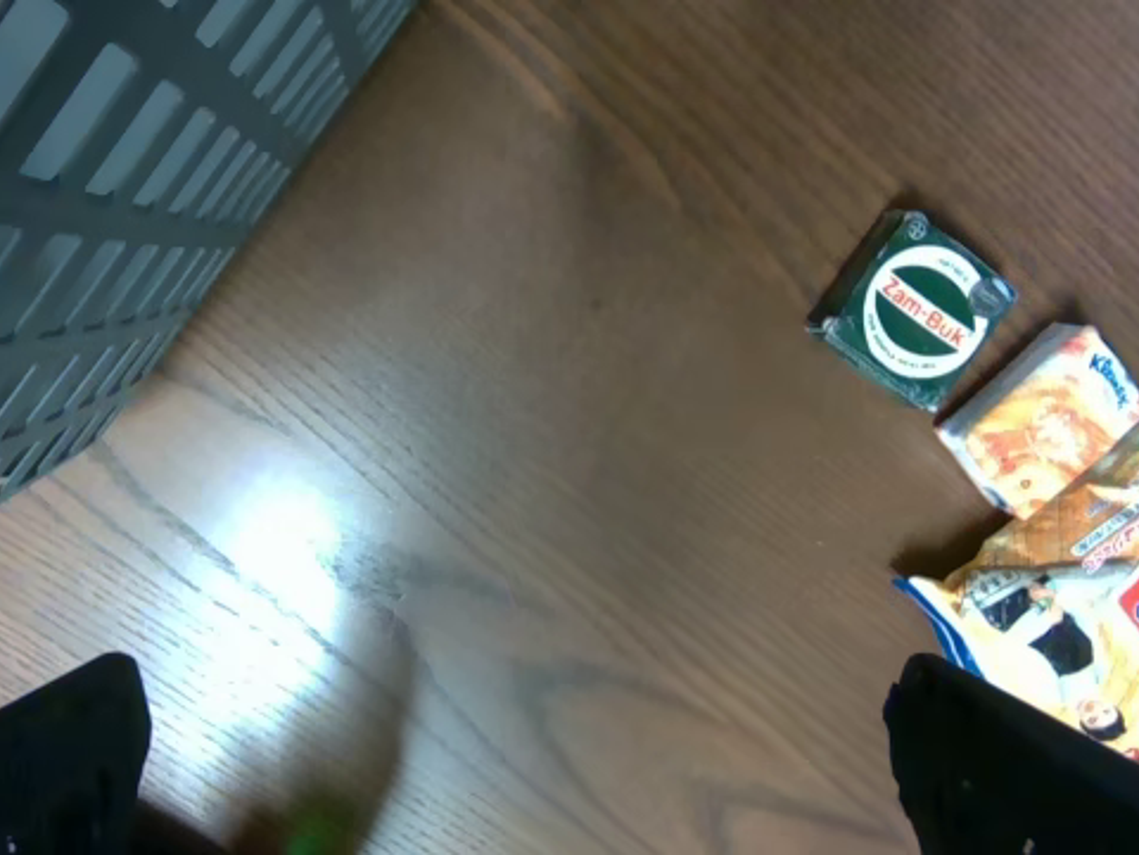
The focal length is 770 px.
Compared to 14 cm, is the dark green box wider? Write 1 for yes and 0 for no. 0
